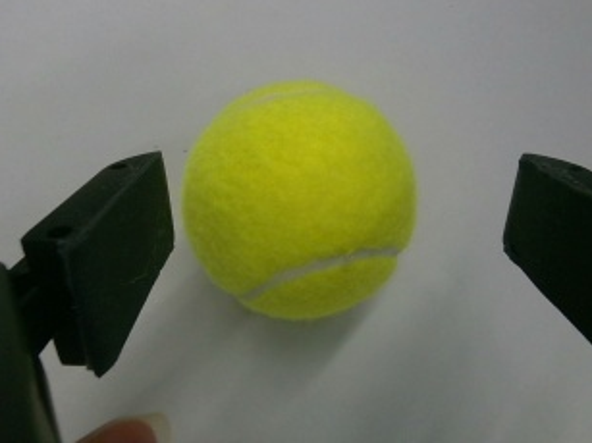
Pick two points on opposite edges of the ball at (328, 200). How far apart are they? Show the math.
Actual size ~ 5.8 cm
Endpoints: (184, 200), (415, 200)
Size in the image = 415 - 184 = 231 px
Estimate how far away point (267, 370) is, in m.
0.132
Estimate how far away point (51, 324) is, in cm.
6.9
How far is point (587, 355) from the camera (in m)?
0.156
